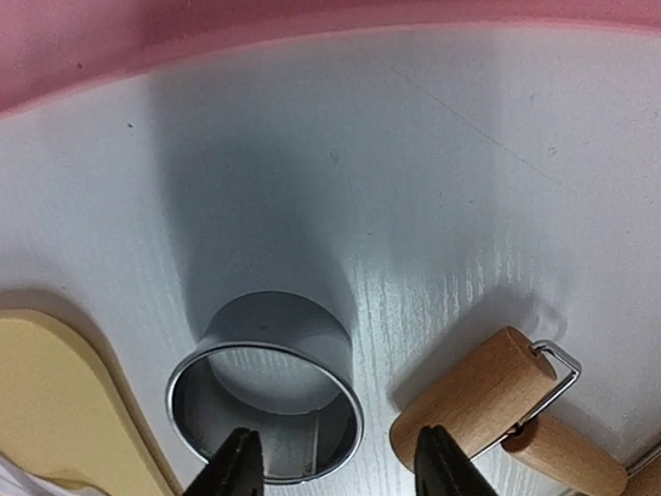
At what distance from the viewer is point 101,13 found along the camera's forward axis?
10.9 centimetres

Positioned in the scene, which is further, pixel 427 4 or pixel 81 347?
pixel 81 347

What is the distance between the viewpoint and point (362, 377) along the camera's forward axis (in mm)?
156

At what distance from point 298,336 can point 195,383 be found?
46mm

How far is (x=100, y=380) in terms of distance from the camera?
14.6cm

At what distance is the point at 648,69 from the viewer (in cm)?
13.0

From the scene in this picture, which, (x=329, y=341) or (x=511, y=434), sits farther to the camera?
(x=511, y=434)

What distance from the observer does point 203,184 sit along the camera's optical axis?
131mm

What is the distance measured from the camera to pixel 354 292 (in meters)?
0.146

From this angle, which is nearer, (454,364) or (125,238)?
(125,238)

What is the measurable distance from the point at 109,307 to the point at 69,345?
2.7 cm

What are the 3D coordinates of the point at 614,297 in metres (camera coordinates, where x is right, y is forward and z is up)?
(0.130, 0.160, -0.024)

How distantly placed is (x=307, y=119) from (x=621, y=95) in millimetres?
128

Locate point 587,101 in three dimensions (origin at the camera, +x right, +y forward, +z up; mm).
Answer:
(99, 133, 56)

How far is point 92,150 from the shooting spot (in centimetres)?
12.4

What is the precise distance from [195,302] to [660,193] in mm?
203

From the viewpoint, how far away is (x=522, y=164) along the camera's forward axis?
138 millimetres
